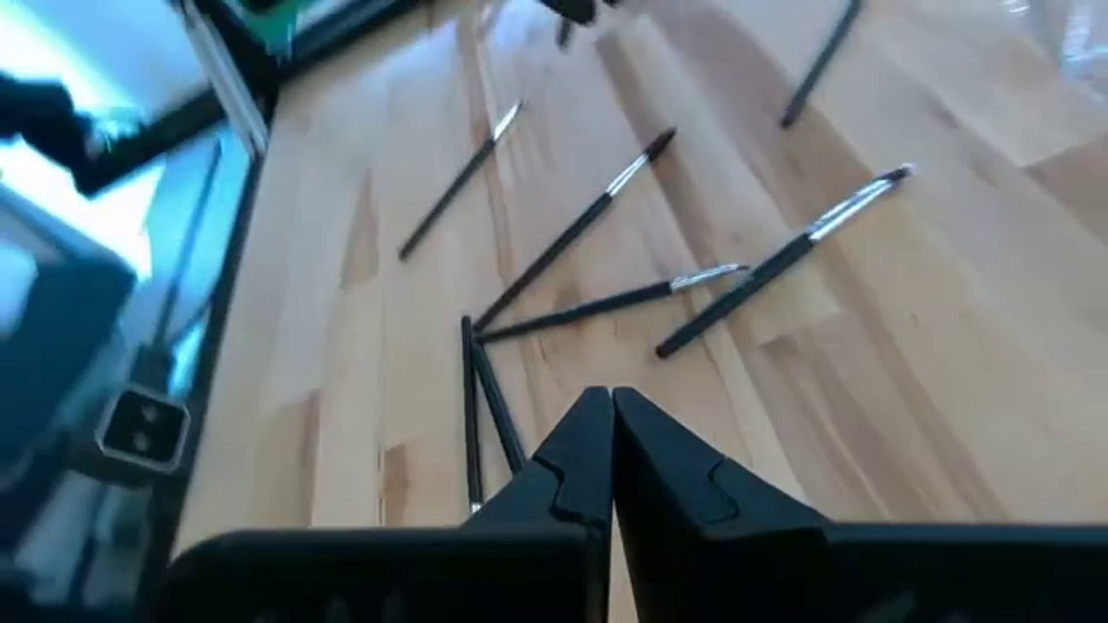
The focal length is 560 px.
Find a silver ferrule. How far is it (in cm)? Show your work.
Position in the image: (883, 184)
Opposite edges: (808, 237), (908, 165)
Span in the image = √((908 − 808)² + (237 − 165)²) = 123 px
True span ≈ 5.4 cm
Distance from the camera = focal length × true span / span in the image = 560 × 5.4 / 123 = 24.6 cm
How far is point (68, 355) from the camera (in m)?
1.36
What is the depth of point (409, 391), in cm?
29.4
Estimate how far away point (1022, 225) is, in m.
0.21
